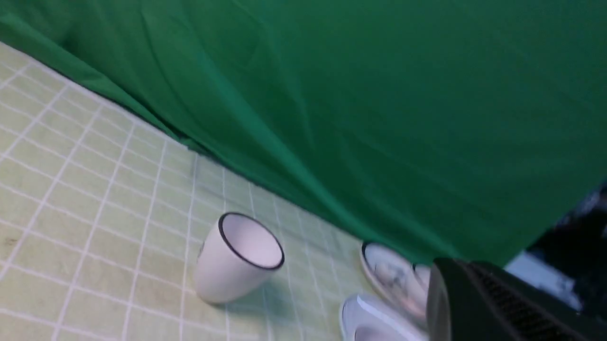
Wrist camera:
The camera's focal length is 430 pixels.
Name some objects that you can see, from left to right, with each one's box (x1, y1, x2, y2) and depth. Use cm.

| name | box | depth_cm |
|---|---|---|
| green cloth | [0, 0, 607, 265] | 70.0 |
| white cup | [193, 212, 285, 303] | 43.0 |
| white plate | [339, 294, 429, 341] | 56.2 |
| white plate | [360, 242, 427, 328] | 73.4 |

